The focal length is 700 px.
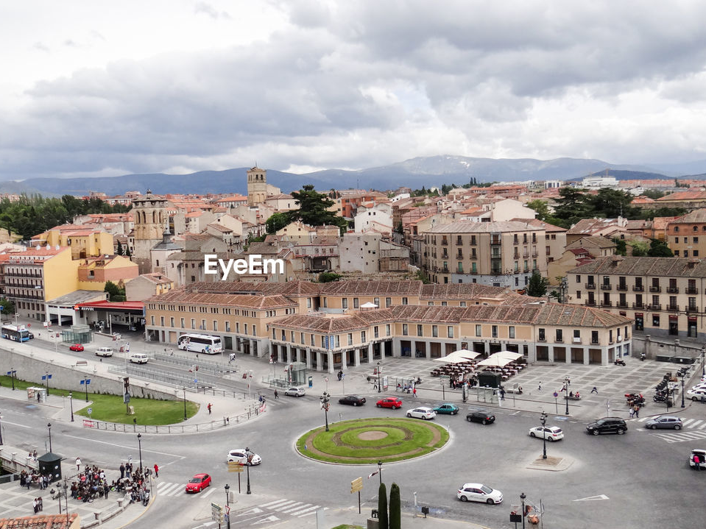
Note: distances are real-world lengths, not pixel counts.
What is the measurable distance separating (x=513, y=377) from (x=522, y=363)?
4.58 m

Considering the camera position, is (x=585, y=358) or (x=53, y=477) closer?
(x=53, y=477)

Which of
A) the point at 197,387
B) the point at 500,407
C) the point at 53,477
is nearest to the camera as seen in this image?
the point at 53,477

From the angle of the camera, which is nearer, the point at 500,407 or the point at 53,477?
the point at 53,477

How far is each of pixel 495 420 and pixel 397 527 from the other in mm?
22705

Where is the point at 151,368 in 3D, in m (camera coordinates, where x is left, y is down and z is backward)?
(22.62, 11.74, -77.64)

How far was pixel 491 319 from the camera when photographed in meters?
75.9

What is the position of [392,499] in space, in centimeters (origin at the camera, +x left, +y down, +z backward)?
(-178, 1078, -3218)

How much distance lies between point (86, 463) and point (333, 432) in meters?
17.5

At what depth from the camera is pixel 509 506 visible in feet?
122

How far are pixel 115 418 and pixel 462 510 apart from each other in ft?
121

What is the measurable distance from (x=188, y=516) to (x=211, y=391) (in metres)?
30.1

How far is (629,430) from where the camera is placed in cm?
4947

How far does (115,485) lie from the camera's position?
138 ft

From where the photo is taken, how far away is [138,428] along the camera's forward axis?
5681 cm

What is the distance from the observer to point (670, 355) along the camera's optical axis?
71.9 meters

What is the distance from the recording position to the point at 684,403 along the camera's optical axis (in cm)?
5532

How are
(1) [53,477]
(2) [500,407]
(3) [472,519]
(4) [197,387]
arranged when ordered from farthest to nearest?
(4) [197,387] → (2) [500,407] → (1) [53,477] → (3) [472,519]

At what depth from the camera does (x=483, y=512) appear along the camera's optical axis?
36.5 m

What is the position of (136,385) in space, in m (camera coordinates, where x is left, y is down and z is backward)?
(22.16, 12.45, -70.84)

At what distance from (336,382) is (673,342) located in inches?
1448

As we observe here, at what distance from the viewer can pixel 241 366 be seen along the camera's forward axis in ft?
259

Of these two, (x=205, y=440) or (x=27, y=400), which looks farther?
(x=27, y=400)
